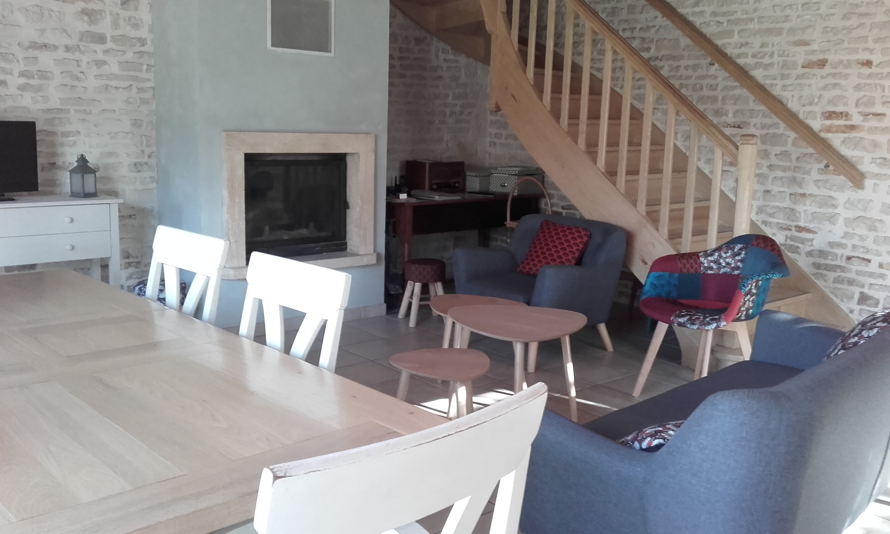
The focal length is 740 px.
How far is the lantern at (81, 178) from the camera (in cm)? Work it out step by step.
Edge pixels: (81, 153), (83, 197)
True size ~ 23.9 cm
Size in pixels = sqrt((83 - 81)**2 + (197 - 153)**2) = 44 px
Depth = focal length * true size / size in pixels = 740 * 23.9 / 44 = 402.0 cm
